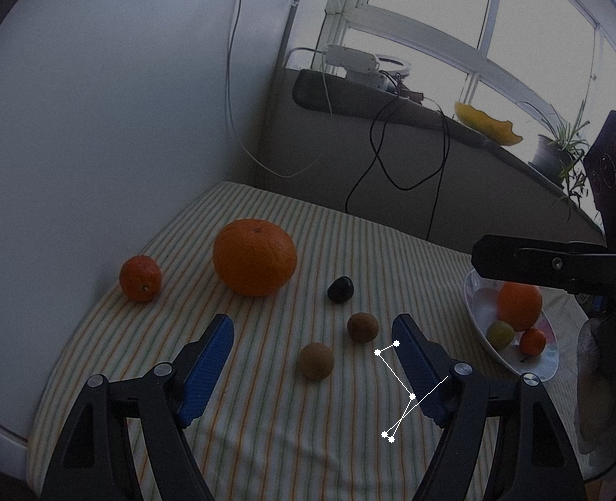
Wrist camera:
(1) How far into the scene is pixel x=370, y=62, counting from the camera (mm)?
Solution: 395 mm
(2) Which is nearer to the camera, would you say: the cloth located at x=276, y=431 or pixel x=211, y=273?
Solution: The cloth located at x=276, y=431
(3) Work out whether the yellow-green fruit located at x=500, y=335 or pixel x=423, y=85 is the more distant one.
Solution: Pixel x=423, y=85
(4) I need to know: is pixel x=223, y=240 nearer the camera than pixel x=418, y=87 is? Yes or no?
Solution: Yes
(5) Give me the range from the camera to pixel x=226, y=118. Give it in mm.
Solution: 313 mm
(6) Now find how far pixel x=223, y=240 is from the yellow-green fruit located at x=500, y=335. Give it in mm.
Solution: 282 mm
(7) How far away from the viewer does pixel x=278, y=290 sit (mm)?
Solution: 231 mm
